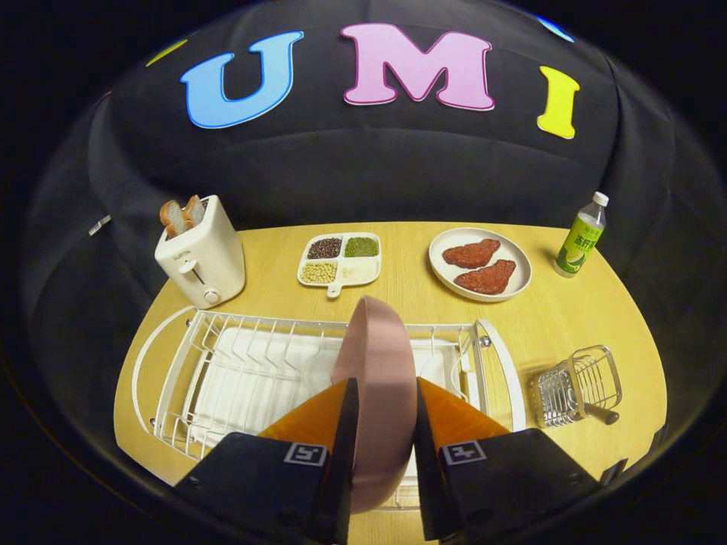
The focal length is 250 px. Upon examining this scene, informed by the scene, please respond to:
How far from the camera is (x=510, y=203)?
23.16 inches

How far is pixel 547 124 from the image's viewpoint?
396mm

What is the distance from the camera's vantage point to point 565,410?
16.6cm

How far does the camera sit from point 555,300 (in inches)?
13.84

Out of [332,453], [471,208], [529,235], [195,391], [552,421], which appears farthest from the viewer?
[471,208]

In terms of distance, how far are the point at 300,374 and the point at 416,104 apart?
1.998 feet

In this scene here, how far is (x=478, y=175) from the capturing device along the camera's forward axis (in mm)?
533

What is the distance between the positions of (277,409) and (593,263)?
2.367ft

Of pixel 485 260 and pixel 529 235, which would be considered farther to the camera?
pixel 529 235

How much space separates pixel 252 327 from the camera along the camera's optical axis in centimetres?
35.8

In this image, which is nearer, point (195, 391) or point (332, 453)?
point (332, 453)

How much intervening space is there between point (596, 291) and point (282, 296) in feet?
2.083

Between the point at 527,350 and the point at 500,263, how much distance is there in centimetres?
19.2

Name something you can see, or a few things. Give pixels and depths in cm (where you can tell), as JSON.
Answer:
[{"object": "white wire dish rack", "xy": [235, 371]}, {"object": "green bottle", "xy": [579, 235], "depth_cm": 32.2}, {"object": "small wire basket", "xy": [575, 386]}, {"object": "pink plate", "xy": [379, 364]}, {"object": "white toaster", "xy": [201, 257], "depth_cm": 33.5}]

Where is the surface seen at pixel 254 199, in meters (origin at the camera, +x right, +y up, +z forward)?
(-0.278, 0.213, 0.563)

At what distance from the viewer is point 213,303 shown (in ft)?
1.288

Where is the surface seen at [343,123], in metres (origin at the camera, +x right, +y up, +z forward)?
(-0.051, 0.365, 0.439)

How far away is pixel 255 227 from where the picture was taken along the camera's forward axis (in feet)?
2.050
